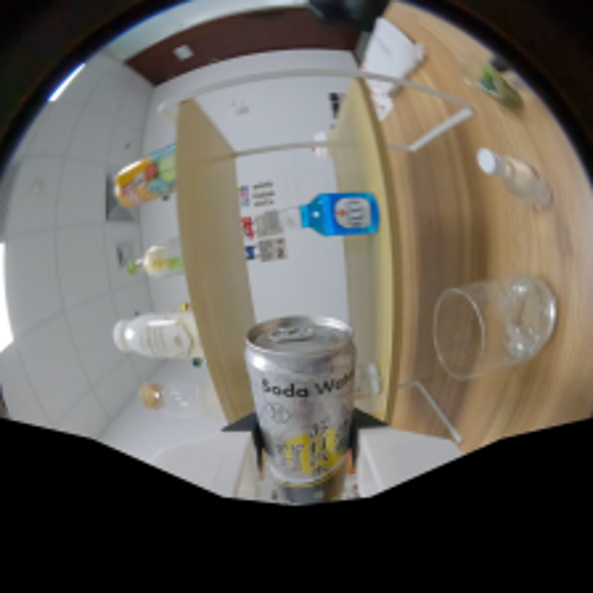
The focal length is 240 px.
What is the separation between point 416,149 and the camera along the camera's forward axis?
0.306 m

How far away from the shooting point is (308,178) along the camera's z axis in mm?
1822

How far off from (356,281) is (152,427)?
1.702 meters

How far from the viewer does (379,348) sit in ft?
0.750

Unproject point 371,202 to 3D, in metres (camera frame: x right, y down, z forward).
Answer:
(0.065, -0.082, 0.179)

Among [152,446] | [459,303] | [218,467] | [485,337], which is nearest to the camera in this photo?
[218,467]

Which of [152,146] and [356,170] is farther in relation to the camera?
[152,146]

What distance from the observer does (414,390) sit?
1.482 ft

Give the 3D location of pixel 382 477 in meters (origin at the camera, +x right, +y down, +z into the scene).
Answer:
(0.028, 0.058, 0.053)

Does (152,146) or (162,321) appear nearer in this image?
(162,321)

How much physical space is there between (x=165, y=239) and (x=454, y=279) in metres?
2.327

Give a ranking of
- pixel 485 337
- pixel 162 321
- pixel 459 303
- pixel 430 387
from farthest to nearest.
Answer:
pixel 430 387 → pixel 162 321 → pixel 459 303 → pixel 485 337

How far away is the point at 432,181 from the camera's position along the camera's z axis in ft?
0.964

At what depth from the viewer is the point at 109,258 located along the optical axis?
1.486 meters

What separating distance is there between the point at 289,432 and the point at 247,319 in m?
0.251

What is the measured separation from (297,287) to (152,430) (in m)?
1.689

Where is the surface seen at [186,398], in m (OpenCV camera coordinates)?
(-0.134, 0.122, 0.240)

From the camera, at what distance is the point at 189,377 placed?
1.892 m

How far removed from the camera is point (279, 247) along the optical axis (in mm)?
1972

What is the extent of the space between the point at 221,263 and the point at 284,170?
189.9 cm

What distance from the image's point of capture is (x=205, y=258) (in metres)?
0.197

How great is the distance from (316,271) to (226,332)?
1.824 metres

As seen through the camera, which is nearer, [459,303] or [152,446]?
[459,303]
